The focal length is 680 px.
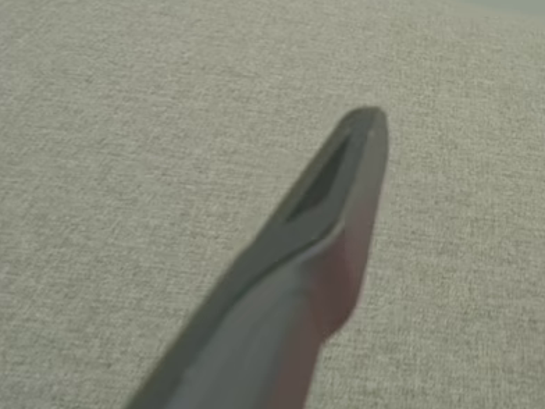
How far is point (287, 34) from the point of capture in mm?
373

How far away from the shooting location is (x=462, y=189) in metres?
0.279

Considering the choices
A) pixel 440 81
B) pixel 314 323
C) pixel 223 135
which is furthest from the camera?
pixel 440 81

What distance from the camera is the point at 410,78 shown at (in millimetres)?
339

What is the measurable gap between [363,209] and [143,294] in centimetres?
16.9

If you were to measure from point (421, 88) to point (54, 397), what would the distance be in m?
0.200

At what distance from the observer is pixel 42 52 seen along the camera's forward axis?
35.4 centimetres

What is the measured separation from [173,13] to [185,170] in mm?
134

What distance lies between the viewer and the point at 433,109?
0.321 metres

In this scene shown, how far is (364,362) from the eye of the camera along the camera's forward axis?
0.226m

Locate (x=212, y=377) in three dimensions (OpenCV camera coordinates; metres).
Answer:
(-0.005, 0.016, 0.070)

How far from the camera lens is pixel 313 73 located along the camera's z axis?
341 mm

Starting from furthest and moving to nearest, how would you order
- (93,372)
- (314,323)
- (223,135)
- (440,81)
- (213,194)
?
(440,81), (223,135), (213,194), (93,372), (314,323)

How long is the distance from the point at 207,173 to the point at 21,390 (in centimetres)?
9.7

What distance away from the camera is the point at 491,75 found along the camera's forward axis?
0.345 m

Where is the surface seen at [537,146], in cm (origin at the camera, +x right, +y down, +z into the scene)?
(12.0, -2.5, 29.9)

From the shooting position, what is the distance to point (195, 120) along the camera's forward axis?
31.4cm

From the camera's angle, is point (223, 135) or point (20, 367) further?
point (223, 135)

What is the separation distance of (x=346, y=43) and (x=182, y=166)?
123mm

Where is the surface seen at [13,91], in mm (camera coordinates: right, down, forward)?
(-107, -50, 331)

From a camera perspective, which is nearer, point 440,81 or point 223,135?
point 223,135

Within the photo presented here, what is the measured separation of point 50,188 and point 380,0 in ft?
0.758
